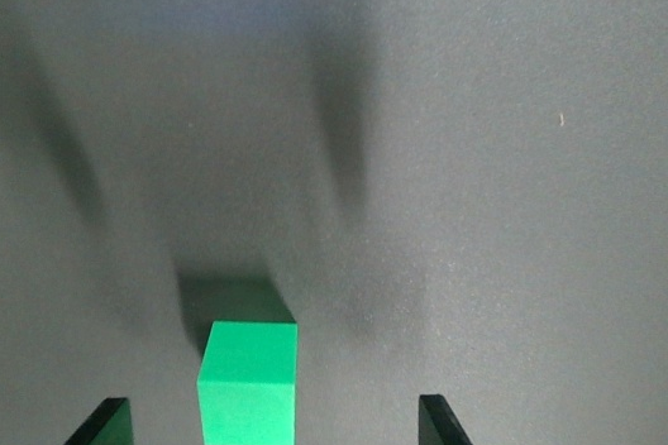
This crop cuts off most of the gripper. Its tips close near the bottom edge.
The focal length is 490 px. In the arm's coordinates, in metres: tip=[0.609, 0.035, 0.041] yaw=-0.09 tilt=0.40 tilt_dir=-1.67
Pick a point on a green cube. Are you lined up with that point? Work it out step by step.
Green cube: pixel (249, 387)
Spot straight below the gripper: (278, 401)
Offset right in the picture ≈ -0.010 m
Offset up in the picture ≈ 0.006 m
Picture right, in the arm's axes = (cos(yaw), sin(yaw)) = (cos(-0.09), sin(-0.09)) = (0.996, -0.090)
Picture up, in the arm's axes = (-sin(yaw), cos(yaw)) = (0.090, 0.996)
Move = offset right × picture right + offset up × picture up = -0.010 × (0.996, -0.090) + 0.006 × (0.090, 0.996) = (-0.009, 0.007) m
Goal = tip + move = (0.609, 0.035) + (-0.009, 0.007) = (0.600, 0.042) m
Length of the move = √((-0.009)² + 0.007²) = 0.011 m
Lined up (within 0.02 m)? 0.011 < 0.02, so yes
